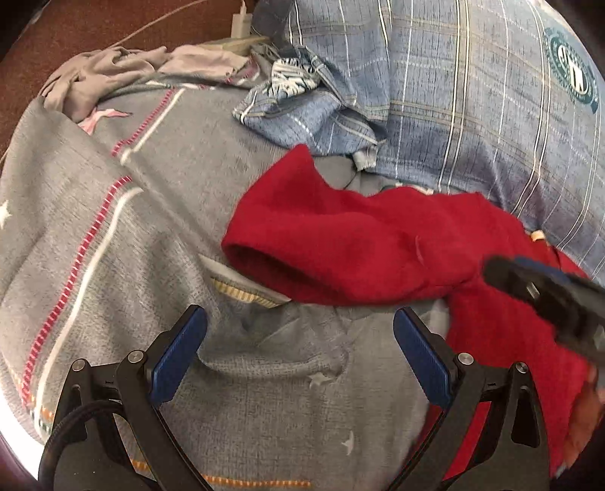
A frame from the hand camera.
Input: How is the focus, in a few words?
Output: Mostly sharp, dark part at right blurry
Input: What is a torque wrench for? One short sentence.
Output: A torque wrench tightens a bolt or nut to a set torque.
Input: What distance is point [179, 381] from the camera at?
Output: 7.2 cm
Input: How far away does point [379, 329] sit from the point where this was shot?
Output: 15.9 cm
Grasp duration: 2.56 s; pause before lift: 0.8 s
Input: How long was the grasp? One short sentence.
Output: The grasp lasted 2.56 s.
Input: Quick one: depth of the red garment near [359, 252]?
Output: 15.2 cm
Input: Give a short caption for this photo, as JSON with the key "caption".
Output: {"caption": "A robot gripper open in front of red, grey and blue plaid fabrics"}
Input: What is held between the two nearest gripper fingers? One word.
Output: Nothing
Input: What's the range from the camera to the grey blanket near [125, 245]?
Output: 9.1 cm
